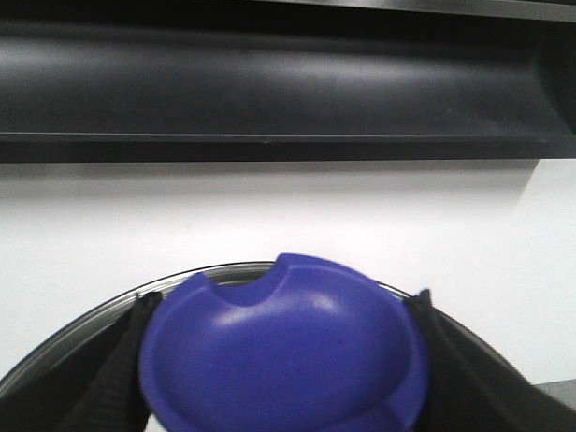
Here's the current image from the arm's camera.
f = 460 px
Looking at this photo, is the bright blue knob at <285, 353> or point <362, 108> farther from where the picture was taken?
Point <362, 108>
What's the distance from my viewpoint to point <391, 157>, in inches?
15.4 inches
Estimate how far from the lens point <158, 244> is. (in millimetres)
430 millimetres
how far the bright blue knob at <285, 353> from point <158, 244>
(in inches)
13.9 inches
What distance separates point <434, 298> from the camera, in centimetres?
51.8 centimetres
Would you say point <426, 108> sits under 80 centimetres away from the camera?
Yes
